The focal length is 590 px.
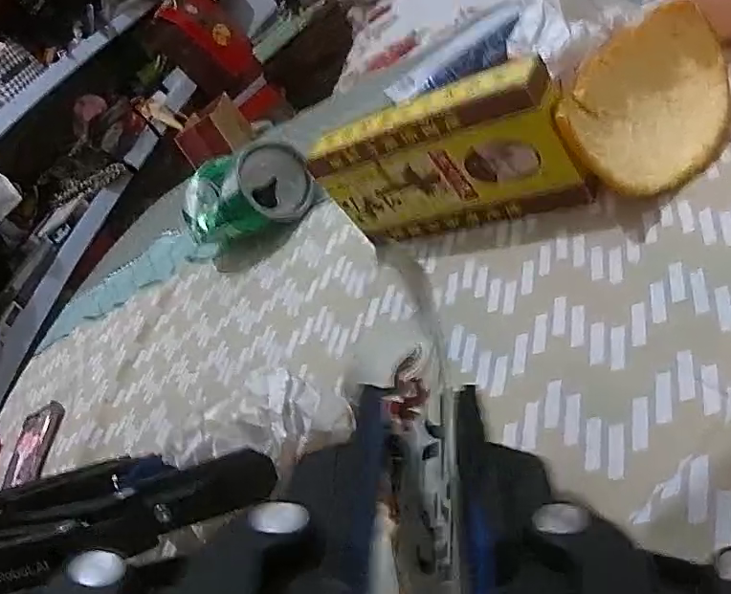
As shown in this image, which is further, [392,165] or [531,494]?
[392,165]

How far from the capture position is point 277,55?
1.951 m

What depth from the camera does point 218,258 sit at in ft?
1.446

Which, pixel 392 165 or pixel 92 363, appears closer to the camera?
pixel 392 165

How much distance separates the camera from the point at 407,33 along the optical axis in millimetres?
871

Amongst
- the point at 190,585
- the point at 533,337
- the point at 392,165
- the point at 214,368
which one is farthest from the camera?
the point at 214,368

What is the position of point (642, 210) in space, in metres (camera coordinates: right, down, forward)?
(0.099, -0.030, 0.194)

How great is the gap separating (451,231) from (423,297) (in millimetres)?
37

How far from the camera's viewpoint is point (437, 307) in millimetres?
236

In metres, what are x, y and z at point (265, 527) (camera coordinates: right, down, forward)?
(-0.015, 0.033, 0.079)

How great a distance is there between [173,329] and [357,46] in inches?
31.27

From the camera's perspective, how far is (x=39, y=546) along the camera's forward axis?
130mm

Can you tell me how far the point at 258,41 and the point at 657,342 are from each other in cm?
213.2

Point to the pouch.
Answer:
(419, 496)

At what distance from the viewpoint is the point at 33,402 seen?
1.813 feet

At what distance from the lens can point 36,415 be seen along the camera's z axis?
0.487 meters

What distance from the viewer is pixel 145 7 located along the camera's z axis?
189.7 centimetres

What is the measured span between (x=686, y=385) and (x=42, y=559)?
7.10 inches
